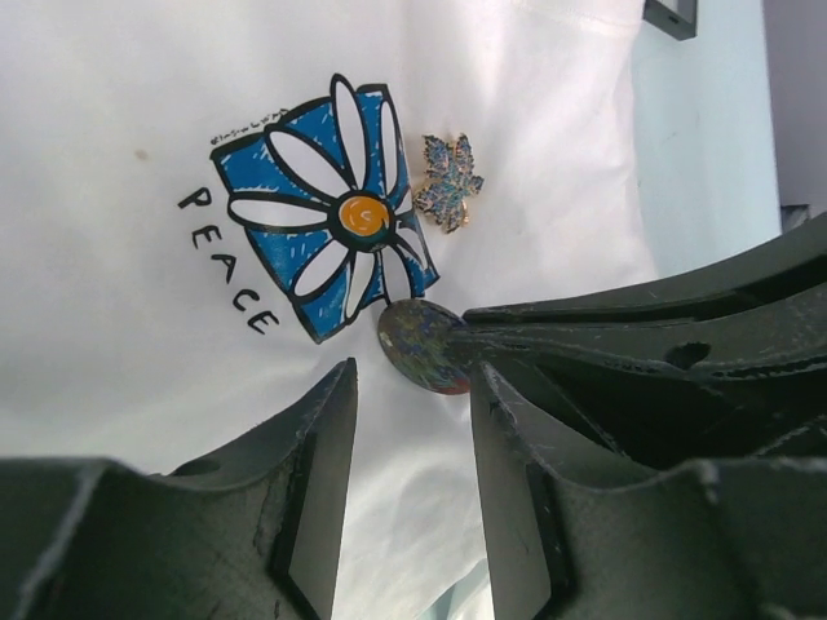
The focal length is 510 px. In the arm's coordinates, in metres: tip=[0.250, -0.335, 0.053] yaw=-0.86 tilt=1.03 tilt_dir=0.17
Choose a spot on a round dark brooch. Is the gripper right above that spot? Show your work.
Round dark brooch: pixel (421, 345)
Spot straight below the gripper: (342, 359)
Offset right in the image ≈ 0.018 m
Offset up in the image ≈ 0.006 m
Image right, in the arm's axes = (cos(yaw), sin(yaw)) = (cos(-0.86), sin(-0.86)) = (0.652, -0.758)
Image up, in the arm's axes = (-sin(yaw), cos(yaw)) = (0.758, 0.652)
Move = offset right × image right + offset up × image up = 0.018 × (0.652, -0.758) + 0.006 × (0.758, 0.652) = (0.016, -0.010) m
New position = tip + move = (0.250, -0.335) + (0.016, -0.010) = (0.266, -0.345) m
Length of the move = √(0.016² + (-0.010)²) = 0.019 m
Lined up (within 0.02 m)? 0.019 < 0.02, so yes
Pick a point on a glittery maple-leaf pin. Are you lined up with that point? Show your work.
Glittery maple-leaf pin: pixel (449, 181)
Spot straight below the gripper: (342, 359)
Offset right in the image ≈ 0.049 m
Offset up in the image ≈ 0.067 m
Image right, in the arm's axes = (cos(yaw), sin(yaw)) = (cos(-0.86), sin(-0.86)) = (0.652, -0.758)
Image up, in the arm's axes = (-sin(yaw), cos(yaw)) = (0.758, 0.652)
Move = offset right × image right + offset up × image up = 0.049 × (0.652, -0.758) + 0.067 × (0.758, 0.652) = (0.083, 0.007) m
New position = tip + move = (0.250, -0.335) + (0.083, 0.007) = (0.333, -0.328) m
Length of the move = √(0.083² + 0.007²) = 0.083 m
Lined up (within 0.02 m)? 0.083 ≥ 0.02, so no
